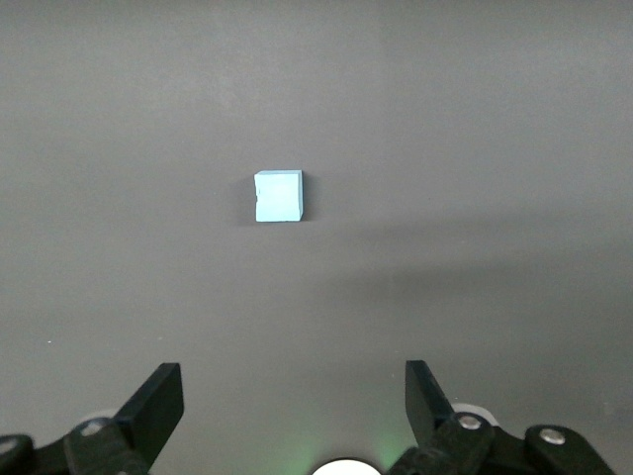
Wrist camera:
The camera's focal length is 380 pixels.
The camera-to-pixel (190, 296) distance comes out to 603 millimeters.
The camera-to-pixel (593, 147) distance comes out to 530 millimeters.
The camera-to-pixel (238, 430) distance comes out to 666 millimeters.
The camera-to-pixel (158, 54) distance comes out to 513 millimeters.
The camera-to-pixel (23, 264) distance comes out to 596 millimeters.
